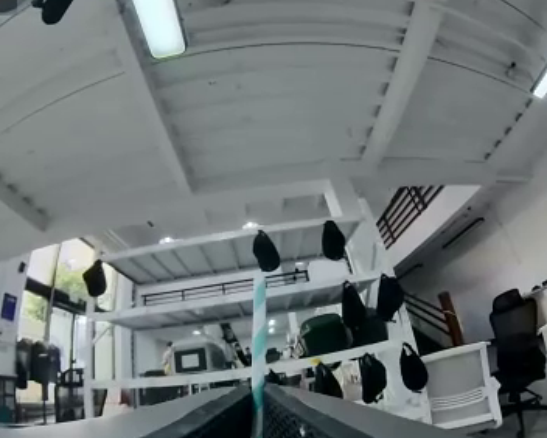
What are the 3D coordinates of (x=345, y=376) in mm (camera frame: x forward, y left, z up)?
(3965, -1538, -3100)

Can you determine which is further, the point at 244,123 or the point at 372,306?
the point at 244,123

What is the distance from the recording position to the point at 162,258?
1.572 m

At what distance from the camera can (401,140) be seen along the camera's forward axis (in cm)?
248.9

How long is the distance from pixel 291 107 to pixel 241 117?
427 millimetres

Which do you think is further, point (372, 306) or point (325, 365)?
point (372, 306)

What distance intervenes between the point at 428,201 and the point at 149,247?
4645mm

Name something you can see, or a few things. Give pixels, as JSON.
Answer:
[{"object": "teal-and-white striped straw", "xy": [257, 345]}]

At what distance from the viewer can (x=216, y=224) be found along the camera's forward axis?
454.0 centimetres

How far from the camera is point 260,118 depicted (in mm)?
2053

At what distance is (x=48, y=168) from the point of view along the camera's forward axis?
177.6 centimetres

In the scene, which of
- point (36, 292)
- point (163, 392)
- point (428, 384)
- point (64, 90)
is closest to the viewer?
point (428, 384)

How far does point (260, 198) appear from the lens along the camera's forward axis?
97.45 inches

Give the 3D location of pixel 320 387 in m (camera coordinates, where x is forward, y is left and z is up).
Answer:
(0.953, -0.251, -0.811)

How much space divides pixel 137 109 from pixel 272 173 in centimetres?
138.7

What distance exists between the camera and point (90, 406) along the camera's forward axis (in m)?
0.854

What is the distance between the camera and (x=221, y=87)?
1740 millimetres

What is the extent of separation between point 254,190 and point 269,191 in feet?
0.528
